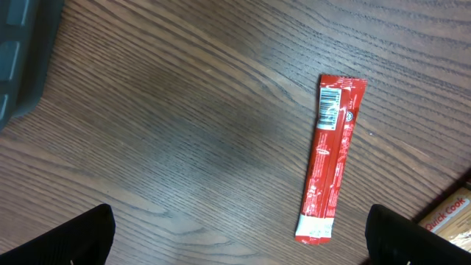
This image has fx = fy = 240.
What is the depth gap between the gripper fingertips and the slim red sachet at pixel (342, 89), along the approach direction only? roughly 0.113 m
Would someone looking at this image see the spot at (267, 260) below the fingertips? yes
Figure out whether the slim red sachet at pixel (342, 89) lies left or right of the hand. right
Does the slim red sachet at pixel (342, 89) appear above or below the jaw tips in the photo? above
